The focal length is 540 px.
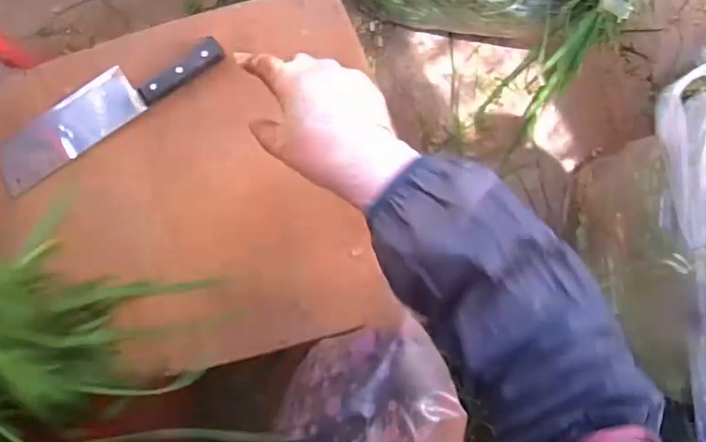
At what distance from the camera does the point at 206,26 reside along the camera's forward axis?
536 mm

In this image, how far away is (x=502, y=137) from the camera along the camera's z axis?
85.1cm

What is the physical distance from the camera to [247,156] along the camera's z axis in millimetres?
528

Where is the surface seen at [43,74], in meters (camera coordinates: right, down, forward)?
(-0.330, -0.163, 0.506)

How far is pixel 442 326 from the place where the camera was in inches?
12.33

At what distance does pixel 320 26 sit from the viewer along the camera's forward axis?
1.847ft

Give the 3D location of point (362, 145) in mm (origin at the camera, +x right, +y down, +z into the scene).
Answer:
(6, -43, 314)

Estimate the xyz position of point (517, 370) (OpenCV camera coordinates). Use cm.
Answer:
(9.3, 7.8, 27.7)

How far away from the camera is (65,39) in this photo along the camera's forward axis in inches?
31.67

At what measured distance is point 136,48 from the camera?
1.735ft

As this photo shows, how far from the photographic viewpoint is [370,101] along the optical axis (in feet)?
1.17

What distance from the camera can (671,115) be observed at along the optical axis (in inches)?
19.85
